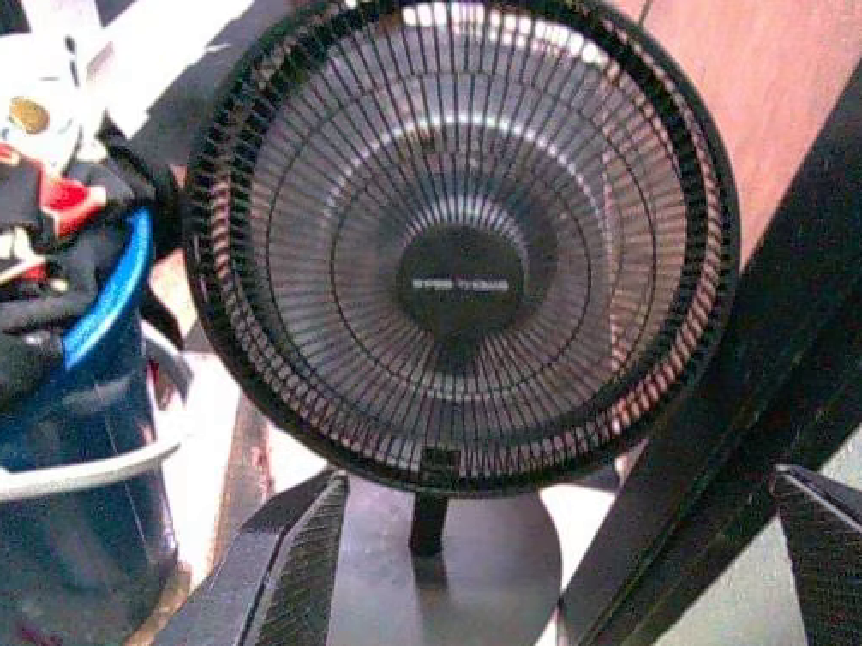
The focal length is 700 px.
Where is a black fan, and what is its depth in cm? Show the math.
Location: (463, 227)
Edges: (253, 398), (735, 219)
Span in pixels = √((735 − 253)² + (398 − 219)²) = 514 px
Actual span ≈ 33.2 cm
Distance = focal length × actual span / span in pixels = 700 × 33.2 / 514 = 45.2 cm
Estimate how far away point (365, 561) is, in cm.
78.5
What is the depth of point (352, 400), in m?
0.496
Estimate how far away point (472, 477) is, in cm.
53.4
